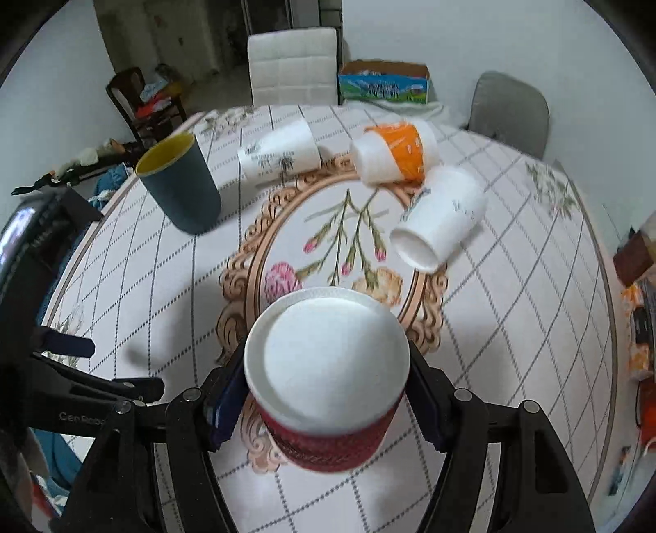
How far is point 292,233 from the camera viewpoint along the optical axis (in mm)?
270

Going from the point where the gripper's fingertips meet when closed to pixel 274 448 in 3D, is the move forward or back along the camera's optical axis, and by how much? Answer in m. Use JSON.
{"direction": "forward", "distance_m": 0.045}

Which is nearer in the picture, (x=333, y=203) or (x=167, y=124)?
(x=333, y=203)

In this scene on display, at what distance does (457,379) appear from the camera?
195mm

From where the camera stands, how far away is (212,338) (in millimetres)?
222

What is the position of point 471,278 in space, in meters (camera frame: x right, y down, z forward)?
(0.148, -0.007, 0.236)

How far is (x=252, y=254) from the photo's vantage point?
0.26 meters

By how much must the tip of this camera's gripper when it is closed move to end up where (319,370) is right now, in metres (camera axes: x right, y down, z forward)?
(-0.005, -0.006, -0.043)

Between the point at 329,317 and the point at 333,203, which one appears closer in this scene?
the point at 329,317

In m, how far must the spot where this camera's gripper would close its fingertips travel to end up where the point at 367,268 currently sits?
0.13

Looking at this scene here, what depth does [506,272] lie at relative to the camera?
0.24 meters

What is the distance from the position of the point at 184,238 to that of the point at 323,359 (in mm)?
273

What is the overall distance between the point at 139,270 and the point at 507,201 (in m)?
0.52

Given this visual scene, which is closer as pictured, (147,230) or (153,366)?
(153,366)

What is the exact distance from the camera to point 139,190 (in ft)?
1.12

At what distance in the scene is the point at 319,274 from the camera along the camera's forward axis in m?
0.25

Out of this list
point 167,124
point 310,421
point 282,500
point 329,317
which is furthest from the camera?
point 167,124

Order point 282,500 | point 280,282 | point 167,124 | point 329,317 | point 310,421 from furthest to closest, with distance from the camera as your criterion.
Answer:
1. point 167,124
2. point 280,282
3. point 282,500
4. point 329,317
5. point 310,421

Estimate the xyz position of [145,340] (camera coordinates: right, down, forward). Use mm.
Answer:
(-200, 60, 219)

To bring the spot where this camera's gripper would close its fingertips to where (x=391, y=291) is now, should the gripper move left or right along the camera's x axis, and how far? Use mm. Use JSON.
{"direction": "right", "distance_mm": 57}

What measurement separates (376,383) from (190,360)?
0.20 m

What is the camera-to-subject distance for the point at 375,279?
24.1 cm

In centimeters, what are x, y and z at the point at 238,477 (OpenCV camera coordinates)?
(-8.0, 17.0, 16.5)

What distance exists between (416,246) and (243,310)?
175 mm

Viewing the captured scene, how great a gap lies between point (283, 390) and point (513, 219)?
0.36m

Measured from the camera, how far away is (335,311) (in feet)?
0.34

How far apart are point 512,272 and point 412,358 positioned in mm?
232
